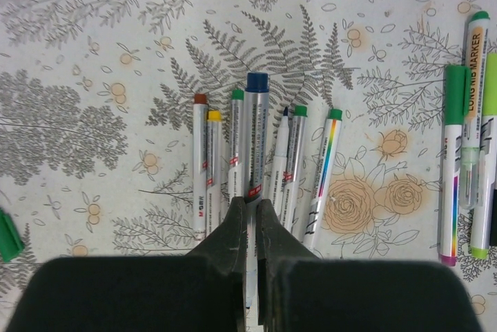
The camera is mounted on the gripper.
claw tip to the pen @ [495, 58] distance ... 0.194 m
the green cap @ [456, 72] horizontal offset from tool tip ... right 0.138 m
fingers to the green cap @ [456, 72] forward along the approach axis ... 0.099 m
